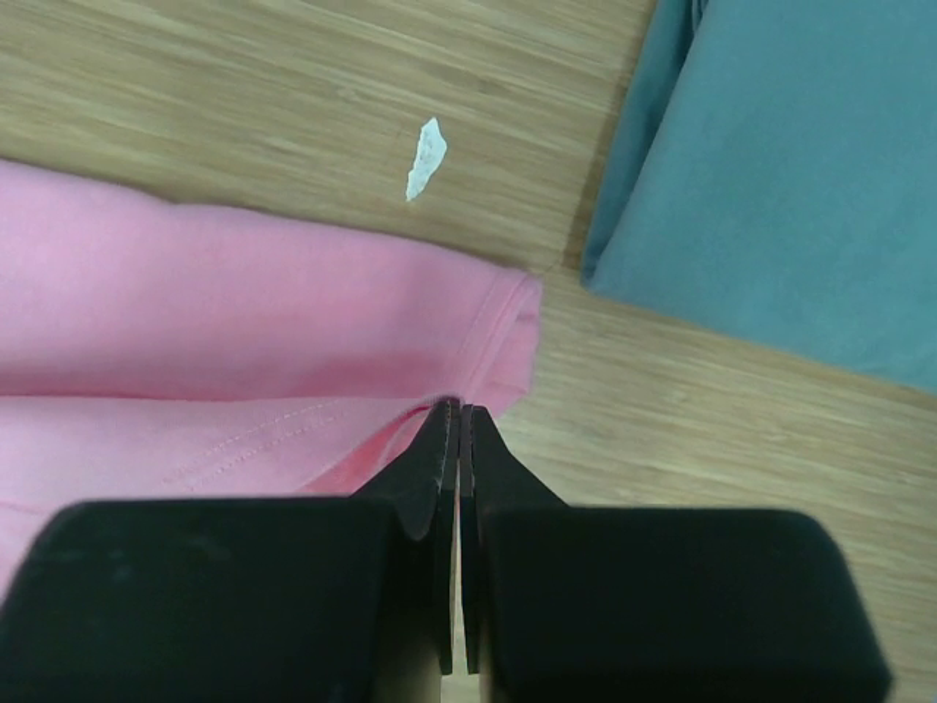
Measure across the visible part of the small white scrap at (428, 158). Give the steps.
True size ≈ 2.6 cm
Opposite edges: (419, 193), (438, 121)
Size in the image = √((438 − 419)² + (193 − 121)²) = 74 px
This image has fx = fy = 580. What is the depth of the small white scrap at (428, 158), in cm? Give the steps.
Depth = focal length × true size / size in the image = 580 × 2.6 / 74 = 20.4 cm
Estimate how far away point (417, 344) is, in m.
0.206
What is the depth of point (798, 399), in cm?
23.9
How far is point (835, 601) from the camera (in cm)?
3.2
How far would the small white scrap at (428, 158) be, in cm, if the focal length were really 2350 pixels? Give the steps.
Depth = focal length × true size / size in the image = 2350 × 2.6 / 74 = 82.6 cm
